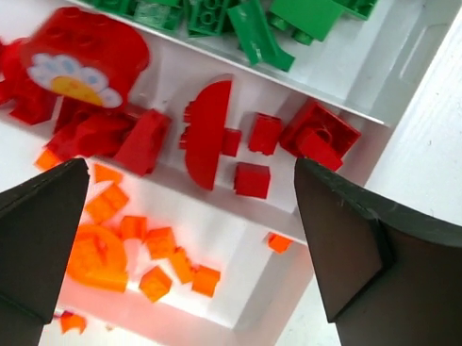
Prompt: Spatially speaking, is the small orange brick seen at 160,243 on the right-hand side of the gripper?
Response: no

Prompt: which way from the jaws is the small orange lego seen at 155,285 in the image, right or left?
Response: left

